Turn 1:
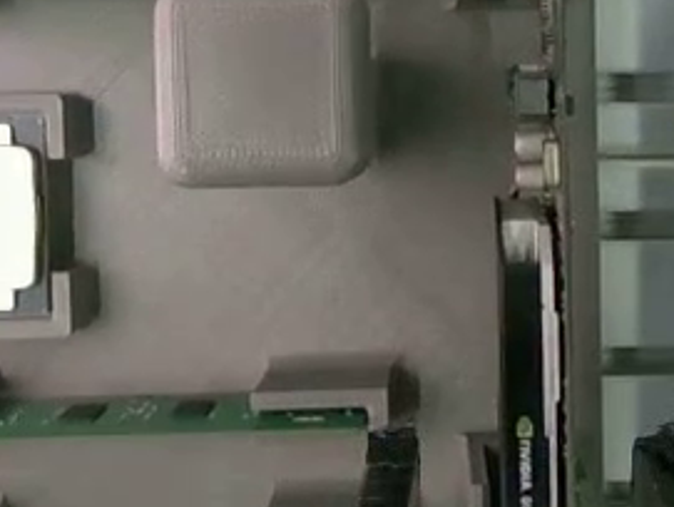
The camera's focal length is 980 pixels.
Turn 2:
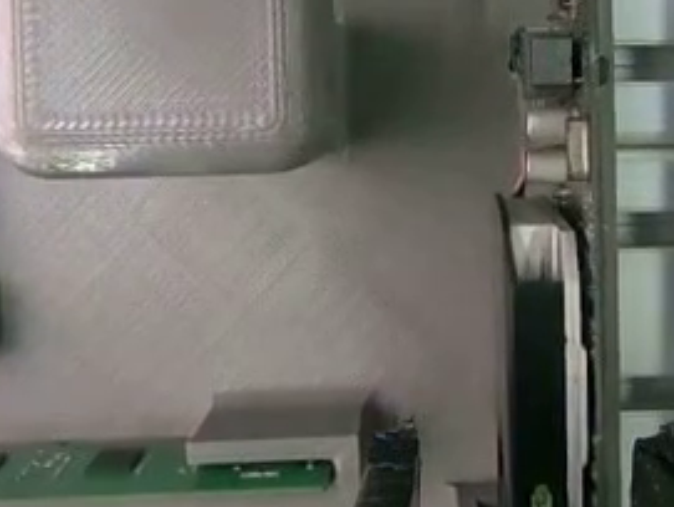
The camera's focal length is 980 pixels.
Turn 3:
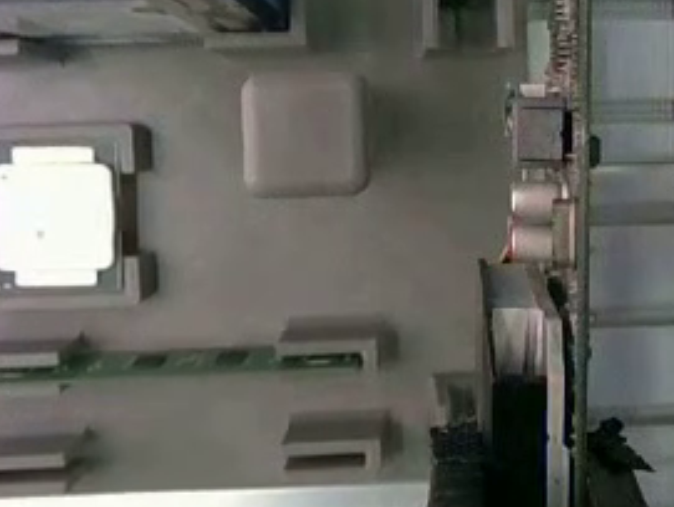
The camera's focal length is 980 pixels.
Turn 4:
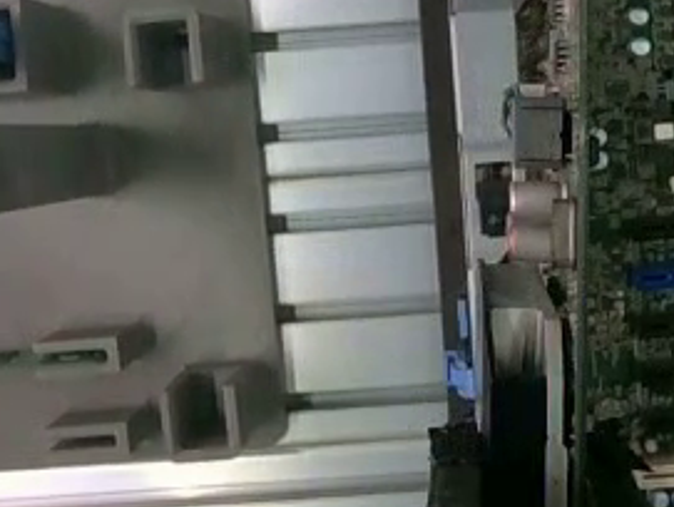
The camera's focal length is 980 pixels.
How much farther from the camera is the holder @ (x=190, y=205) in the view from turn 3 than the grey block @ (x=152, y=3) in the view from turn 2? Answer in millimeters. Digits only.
293
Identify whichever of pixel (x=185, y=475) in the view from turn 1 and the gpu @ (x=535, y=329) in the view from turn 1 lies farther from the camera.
pixel (x=185, y=475) in the view from turn 1
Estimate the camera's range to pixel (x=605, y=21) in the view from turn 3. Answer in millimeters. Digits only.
361
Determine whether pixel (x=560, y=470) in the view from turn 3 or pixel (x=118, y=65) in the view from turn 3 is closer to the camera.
pixel (x=560, y=470) in the view from turn 3
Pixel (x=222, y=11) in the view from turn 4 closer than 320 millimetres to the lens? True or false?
false
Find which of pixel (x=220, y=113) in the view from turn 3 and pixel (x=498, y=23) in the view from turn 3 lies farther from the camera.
pixel (x=220, y=113) in the view from turn 3
